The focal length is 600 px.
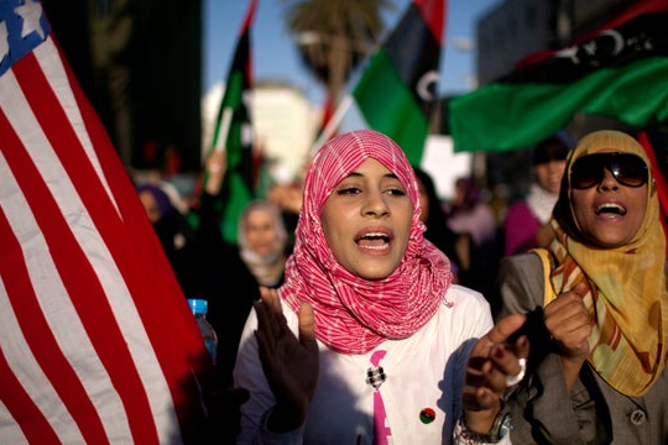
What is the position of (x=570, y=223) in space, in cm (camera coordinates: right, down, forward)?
(92, 0, 232)

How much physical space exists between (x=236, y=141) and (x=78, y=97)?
448cm

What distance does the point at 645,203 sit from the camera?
219cm

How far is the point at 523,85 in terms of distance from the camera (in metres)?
4.07

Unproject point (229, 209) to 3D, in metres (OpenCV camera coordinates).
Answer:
(-1.10, -0.14, 6.33)

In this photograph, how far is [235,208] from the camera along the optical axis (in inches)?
251

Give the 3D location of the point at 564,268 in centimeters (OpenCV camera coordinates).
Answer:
(85, 17, 220)

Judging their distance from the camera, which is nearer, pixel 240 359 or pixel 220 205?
pixel 240 359

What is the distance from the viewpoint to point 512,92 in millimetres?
4114

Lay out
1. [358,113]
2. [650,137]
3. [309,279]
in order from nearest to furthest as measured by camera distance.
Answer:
1. [309,279]
2. [650,137]
3. [358,113]

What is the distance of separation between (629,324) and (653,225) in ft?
1.36

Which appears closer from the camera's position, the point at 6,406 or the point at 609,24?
the point at 6,406

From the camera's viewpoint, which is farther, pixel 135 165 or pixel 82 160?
pixel 135 165

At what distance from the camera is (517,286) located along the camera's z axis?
7.09ft

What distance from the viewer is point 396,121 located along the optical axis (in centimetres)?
511

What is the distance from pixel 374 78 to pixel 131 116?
17007 millimetres

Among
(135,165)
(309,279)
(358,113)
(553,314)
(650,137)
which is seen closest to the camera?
(553,314)

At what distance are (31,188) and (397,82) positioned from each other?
3890 mm

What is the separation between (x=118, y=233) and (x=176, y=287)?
8.9 inches

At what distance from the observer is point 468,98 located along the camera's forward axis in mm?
4246

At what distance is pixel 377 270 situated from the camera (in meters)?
1.83

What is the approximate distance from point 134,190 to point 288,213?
584 centimetres

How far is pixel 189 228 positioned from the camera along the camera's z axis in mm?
5158
